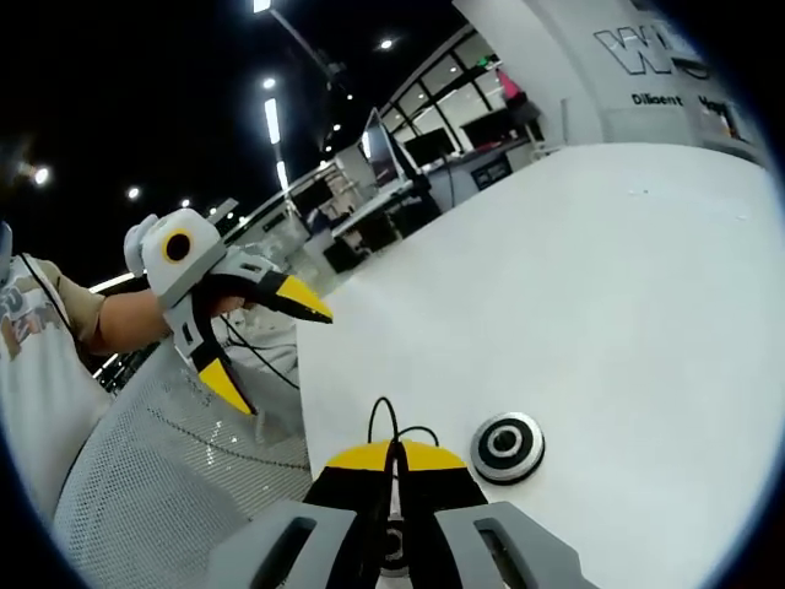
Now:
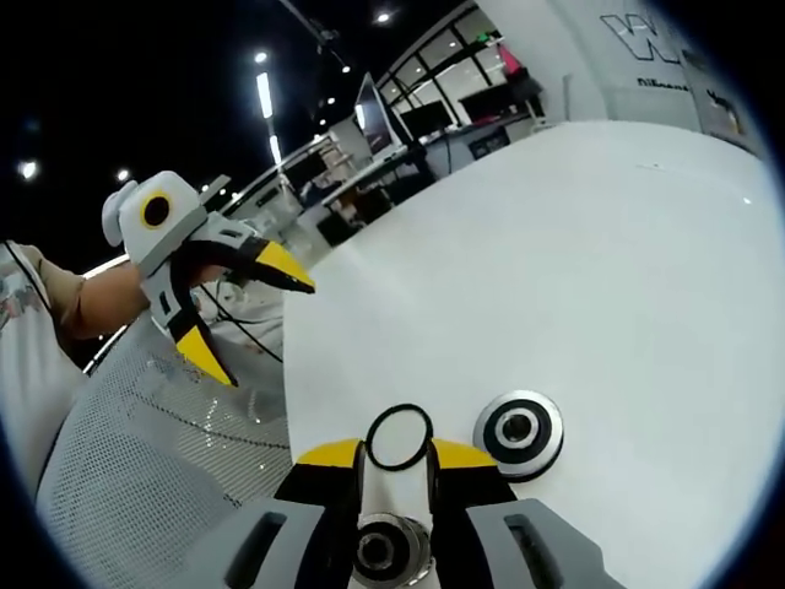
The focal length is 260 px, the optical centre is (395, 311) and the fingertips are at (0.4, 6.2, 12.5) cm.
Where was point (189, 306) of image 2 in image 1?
[211, 337]
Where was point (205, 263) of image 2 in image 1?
[225, 294]
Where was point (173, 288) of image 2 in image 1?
[195, 319]
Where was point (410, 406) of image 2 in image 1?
[420, 428]
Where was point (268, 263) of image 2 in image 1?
[287, 296]
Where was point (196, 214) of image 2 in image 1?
[216, 249]
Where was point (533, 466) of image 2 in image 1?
[517, 472]
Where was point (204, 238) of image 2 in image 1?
[224, 272]
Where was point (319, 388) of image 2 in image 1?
[335, 409]
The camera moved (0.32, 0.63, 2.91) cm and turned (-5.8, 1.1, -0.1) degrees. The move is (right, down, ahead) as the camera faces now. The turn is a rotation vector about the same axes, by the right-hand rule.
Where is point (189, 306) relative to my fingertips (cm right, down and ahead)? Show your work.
Same point in image 1: (211, 337)
Lens distortion: too large to triangulate
Depth ~ 13.5 cm
Right of the camera ~ -13.9 cm
Down from the camera ~ -0.4 cm
From the fingertips = (right, down, depth) - fingertips = (-13.9, -0.4, 13.5) - (0.4, 6.2, 12.5) = (-14.3, -6.6, 1.0) cm
Between the fingers? no
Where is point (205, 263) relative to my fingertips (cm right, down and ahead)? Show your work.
Same point in image 1: (225, 294)
Lens distortion: too large to triangulate
Depth ~ 18.3 cm
Right of the camera ~ -16.9 cm
Down from the camera ~ -4.3 cm
From the fingertips = (right, down, depth) - fingertips = (-16.9, -4.3, 18.3) - (0.4, 6.2, 12.5) = (-17.3, -10.5, 5.8) cm
Between the fingers? no
